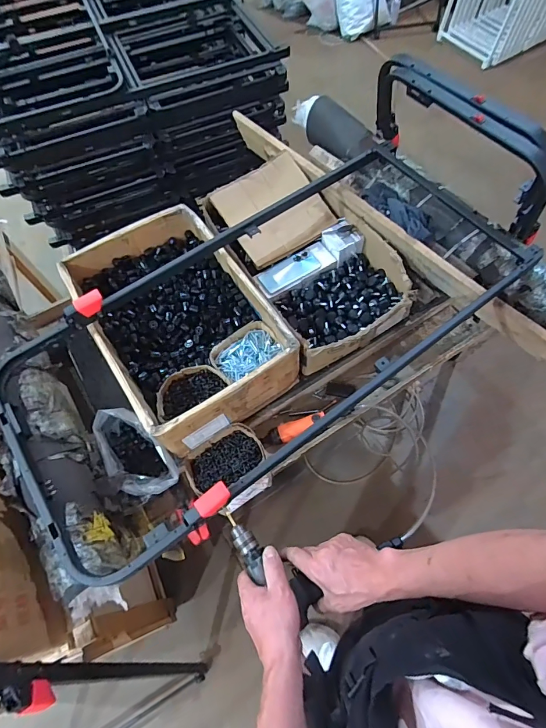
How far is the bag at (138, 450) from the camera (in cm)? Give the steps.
Endpoints: (97, 412), (165, 491)
Real span ≈ 22.4 cm
Span in the image = √((165 - 97)² + (491 - 412)²) = 104 px
Focal length ≈ 390 px
Depth = focal length × real span / span in the image = 390 × 22.4 / 104 = 84.0 cm
